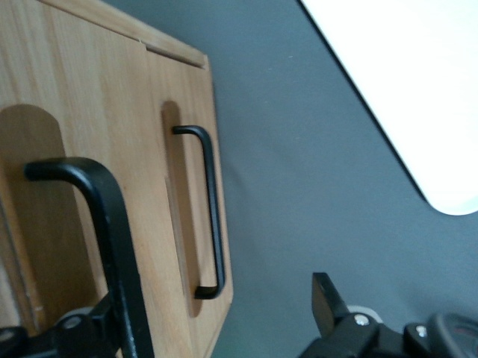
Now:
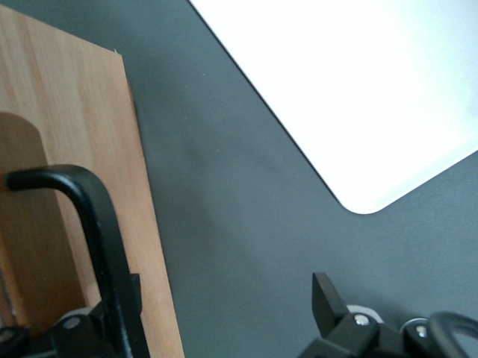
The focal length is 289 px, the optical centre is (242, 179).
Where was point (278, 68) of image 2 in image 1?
[375, 53]
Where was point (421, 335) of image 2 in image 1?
on the gripper
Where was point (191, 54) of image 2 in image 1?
[279, 34]
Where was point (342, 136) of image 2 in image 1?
[438, 130]
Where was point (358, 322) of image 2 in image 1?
on the gripper
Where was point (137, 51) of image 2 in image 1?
[221, 29]
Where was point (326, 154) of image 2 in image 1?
[418, 149]
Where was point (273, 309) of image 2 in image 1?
hidden
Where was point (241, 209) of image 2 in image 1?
[315, 200]
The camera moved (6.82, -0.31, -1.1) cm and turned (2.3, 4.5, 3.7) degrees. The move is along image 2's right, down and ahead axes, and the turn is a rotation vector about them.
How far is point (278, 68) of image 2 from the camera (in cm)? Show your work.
In image 1: (375, 53)
Lens distortion: small
Without the rotation = (375, 53) rotated by (-2.3, -4.5, -3.7) degrees = (339, 63)
Shift in x = 339 - 278 = 61 px
Pixels from centre = 339 - 242 = 97 px
Depth = (focal length × move right - pixels from centre × move ahead) / shift = (289 × 6.82 - 97 × (-1.1)) / 61 = (1970.98 - (-106.7)) / 61 = 2077.68 / 61 = 34.1 cm
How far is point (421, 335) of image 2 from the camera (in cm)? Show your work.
In image 1: it moves with the camera, so can't triangulate
Depth by eye ≈ 8.8 cm
